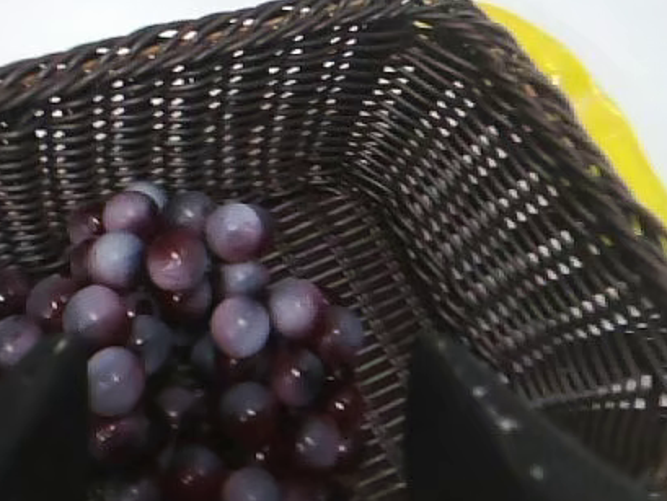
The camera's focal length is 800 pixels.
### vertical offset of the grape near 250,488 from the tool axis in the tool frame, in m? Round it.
0.14 meters down

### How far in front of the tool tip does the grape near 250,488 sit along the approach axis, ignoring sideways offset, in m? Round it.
0.14 meters

